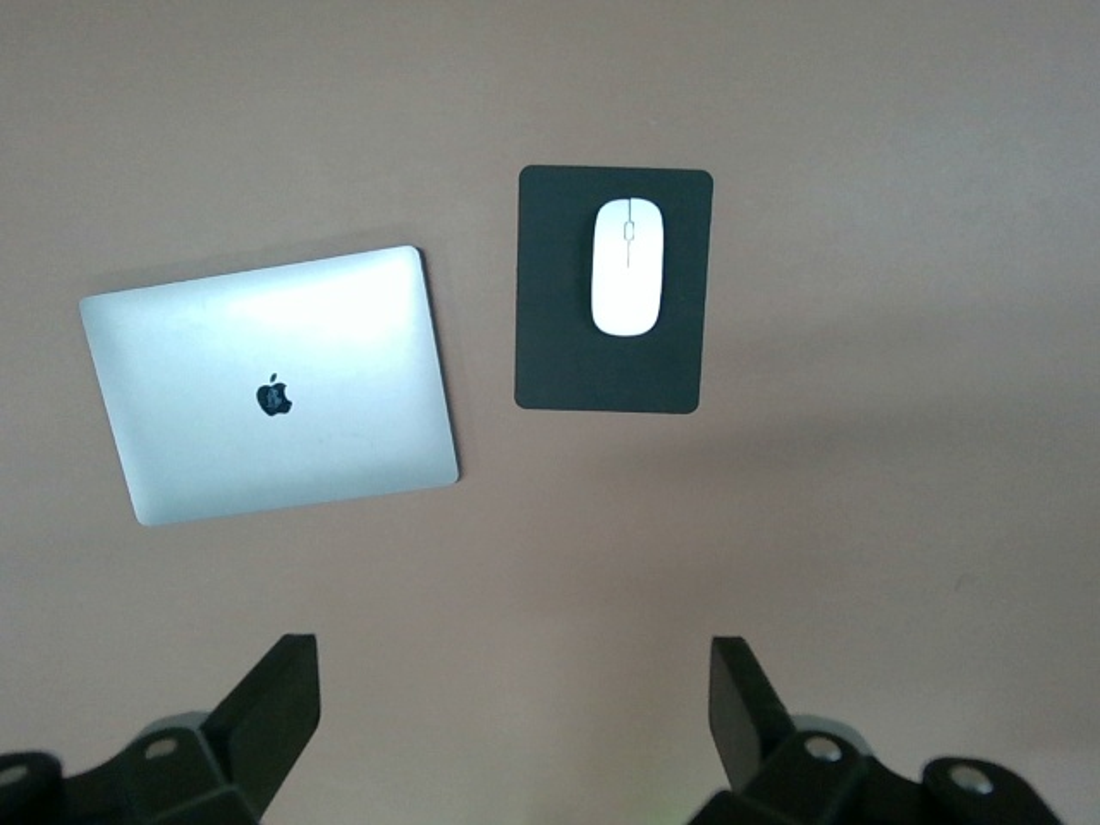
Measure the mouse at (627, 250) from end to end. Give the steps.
Actual span ≈ 11.3 cm
Endpoints: (627, 198), (627, 336)
Span in the image = 336 - 198 = 138 px
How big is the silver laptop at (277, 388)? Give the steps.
Actual span ≈ 30.6 cm
Endpoints: (109, 415), (439, 363)
Span in the image = sqrt((439 - 109)^2 + (415 - 363)^2) = 334 px
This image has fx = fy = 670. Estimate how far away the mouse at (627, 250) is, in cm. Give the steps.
Depth = focal length * actual span / span in the image = 670 * 11.3 / 138 = 54.9 cm
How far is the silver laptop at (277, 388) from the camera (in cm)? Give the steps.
Depth = focal length * actual span / span in the image = 670 * 30.6 / 334 = 61.4 cm
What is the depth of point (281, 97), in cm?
55.4
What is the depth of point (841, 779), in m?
0.097
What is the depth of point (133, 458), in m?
0.606
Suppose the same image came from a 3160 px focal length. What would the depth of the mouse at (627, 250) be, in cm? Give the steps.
Depth = focal length * actual span / span in the image = 3160 * 11.3 / 138 = 258.8 cm
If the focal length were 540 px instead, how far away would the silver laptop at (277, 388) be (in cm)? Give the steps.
Depth = focal length * actual span / span in the image = 540 * 30.6 / 334 = 49.5 cm
